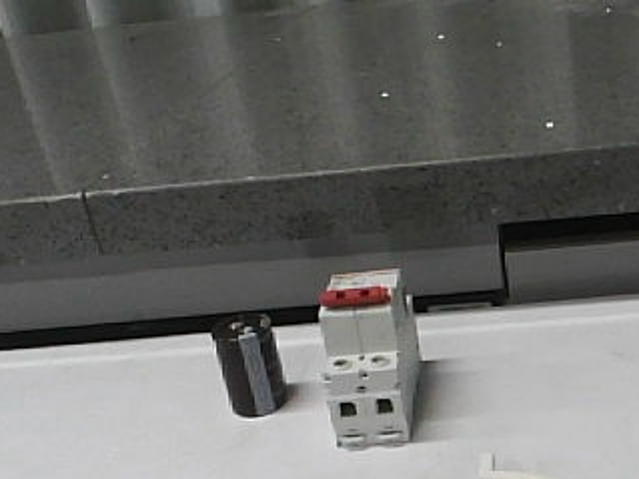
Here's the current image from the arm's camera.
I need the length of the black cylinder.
Best guess, 0.050m.
